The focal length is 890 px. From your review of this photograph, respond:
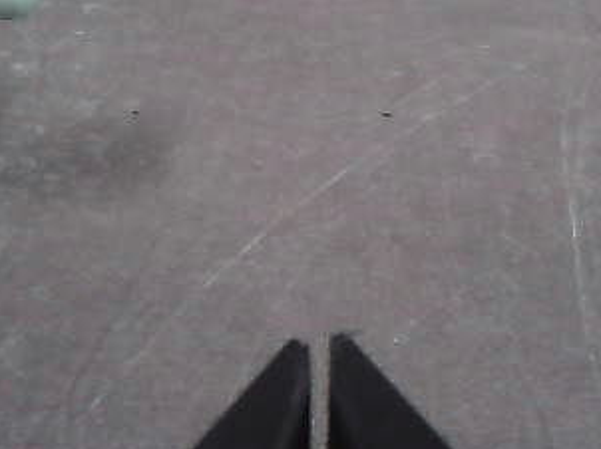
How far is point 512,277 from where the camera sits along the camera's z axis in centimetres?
36.1

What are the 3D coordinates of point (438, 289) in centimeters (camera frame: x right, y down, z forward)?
(5.4, 2.5, 34.9)

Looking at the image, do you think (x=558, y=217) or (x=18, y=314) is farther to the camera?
(x=558, y=217)

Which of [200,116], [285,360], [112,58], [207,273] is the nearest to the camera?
[285,360]

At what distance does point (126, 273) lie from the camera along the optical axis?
334mm

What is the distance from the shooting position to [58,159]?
1.273 feet

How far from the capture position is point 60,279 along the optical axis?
326 millimetres

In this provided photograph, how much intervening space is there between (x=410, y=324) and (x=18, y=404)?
137 millimetres

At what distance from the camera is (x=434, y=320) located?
33.3cm

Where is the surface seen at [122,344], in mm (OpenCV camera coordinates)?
(-59, 40, 304)

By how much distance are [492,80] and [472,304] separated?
20.5cm

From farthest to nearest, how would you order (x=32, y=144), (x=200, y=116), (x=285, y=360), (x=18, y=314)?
(x=200, y=116) → (x=32, y=144) → (x=18, y=314) → (x=285, y=360)

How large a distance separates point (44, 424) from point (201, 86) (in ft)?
0.750

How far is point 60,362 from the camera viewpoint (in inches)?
11.61

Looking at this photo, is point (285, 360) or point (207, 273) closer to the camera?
point (285, 360)

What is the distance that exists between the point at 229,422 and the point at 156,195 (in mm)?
283

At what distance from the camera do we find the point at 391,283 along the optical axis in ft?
1.144

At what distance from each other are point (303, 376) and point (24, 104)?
1.135 feet

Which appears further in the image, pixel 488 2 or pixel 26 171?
pixel 488 2

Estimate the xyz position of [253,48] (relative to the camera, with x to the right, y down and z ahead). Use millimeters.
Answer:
(-27, -100, 504)

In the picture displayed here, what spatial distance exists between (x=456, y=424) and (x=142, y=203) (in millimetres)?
156

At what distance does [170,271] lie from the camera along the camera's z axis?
0.338 metres

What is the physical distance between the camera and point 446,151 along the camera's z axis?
43.5 cm
